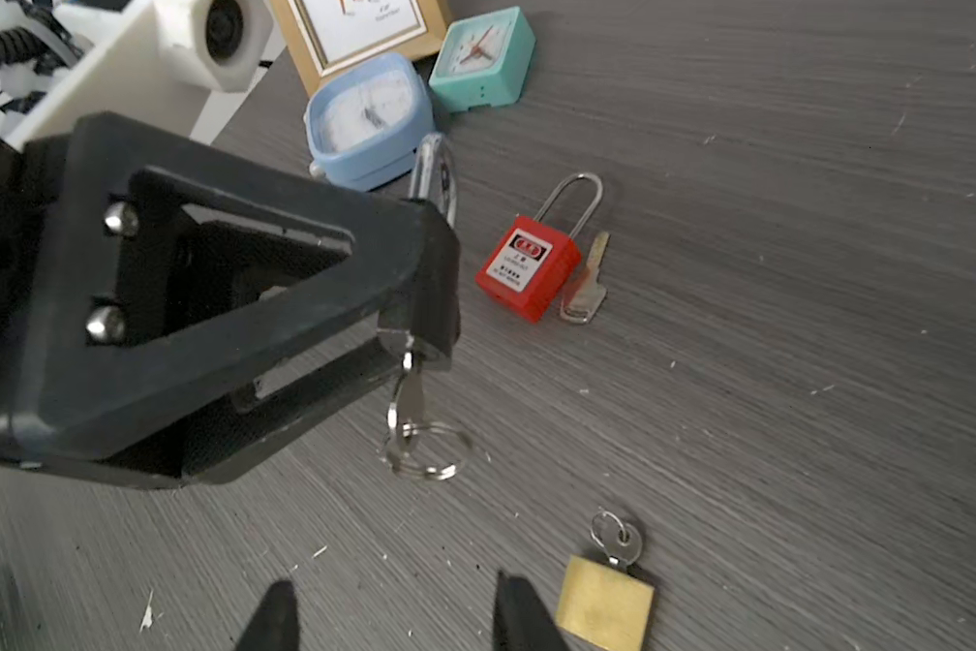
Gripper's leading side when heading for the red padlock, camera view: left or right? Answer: right
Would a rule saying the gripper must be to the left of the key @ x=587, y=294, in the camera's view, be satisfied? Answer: yes
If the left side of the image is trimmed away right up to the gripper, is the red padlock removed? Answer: no
